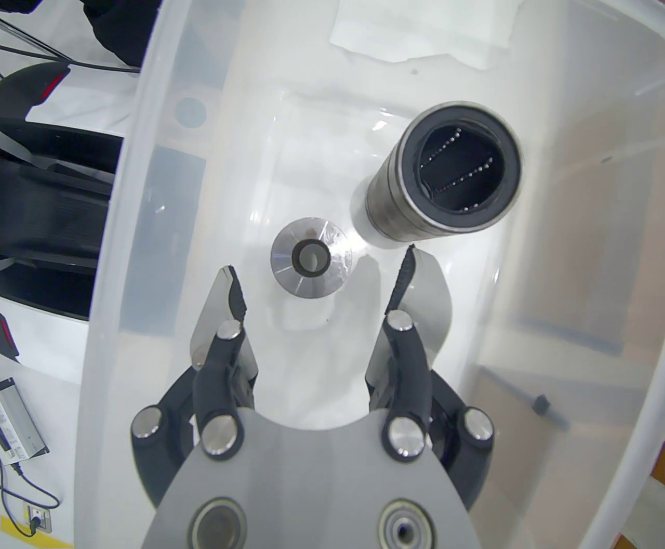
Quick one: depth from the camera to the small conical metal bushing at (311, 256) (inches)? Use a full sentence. Looking through the camera, the small conical metal bushing at (311, 256) is about 4.5 inches away.
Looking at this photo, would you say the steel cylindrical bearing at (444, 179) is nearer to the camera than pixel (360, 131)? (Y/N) Y
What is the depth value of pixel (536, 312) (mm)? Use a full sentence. From where the picture was taken, pixel (536, 312) is about 132 millimetres away.
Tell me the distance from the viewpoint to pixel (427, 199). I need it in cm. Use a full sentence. Seen from the camera, pixel (427, 199) lies at a depth of 9.4 centimetres.
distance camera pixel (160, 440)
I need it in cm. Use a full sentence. Along the camera's viewing axis, pixel (160, 440) is 6.2 centimetres out.
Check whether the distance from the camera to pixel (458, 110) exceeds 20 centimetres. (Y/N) N
